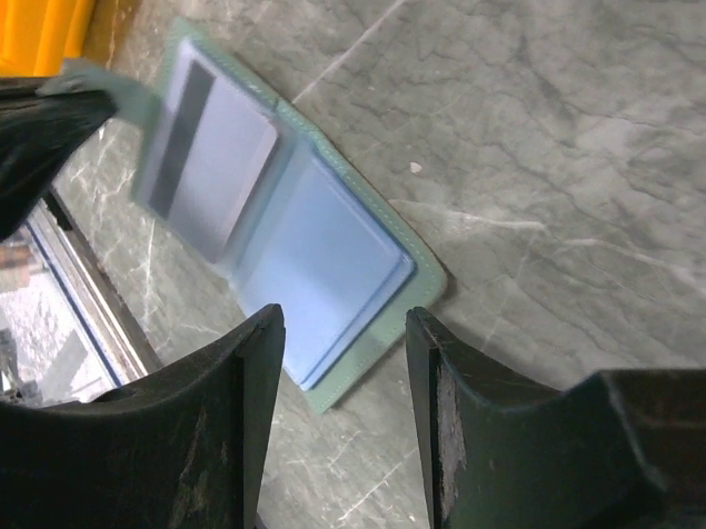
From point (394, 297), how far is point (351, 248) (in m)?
0.03

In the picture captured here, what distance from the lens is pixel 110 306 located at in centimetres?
37.6

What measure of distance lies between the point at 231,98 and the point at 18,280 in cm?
50.8

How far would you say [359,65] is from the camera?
154 millimetres

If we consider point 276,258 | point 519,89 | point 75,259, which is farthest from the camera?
point 75,259

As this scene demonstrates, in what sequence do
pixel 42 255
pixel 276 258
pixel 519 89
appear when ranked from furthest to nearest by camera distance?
pixel 42 255 → pixel 276 258 → pixel 519 89

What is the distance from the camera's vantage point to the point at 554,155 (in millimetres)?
120

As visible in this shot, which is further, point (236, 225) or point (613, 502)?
point (236, 225)

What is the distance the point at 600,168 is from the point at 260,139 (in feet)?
0.45

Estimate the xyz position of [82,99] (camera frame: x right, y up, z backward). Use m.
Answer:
(-0.111, 0.068, -0.179)

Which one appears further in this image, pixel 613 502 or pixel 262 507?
pixel 262 507

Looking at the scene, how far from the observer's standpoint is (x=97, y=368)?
430 mm

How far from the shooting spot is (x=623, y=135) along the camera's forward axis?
0.11 meters

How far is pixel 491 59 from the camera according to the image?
12.5 centimetres

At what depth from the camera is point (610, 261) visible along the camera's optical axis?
11.7 cm

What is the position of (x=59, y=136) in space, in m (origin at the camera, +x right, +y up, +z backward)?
(-0.123, 0.054, -0.183)

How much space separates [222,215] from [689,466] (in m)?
0.22

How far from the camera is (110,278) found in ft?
1.16

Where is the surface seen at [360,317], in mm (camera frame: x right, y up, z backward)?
(3, -22, -183)

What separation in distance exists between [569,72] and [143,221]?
26.5 cm

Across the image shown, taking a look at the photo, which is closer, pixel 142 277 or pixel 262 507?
pixel 262 507

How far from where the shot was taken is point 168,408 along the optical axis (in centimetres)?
6.2

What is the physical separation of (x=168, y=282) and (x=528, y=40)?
25.2 centimetres
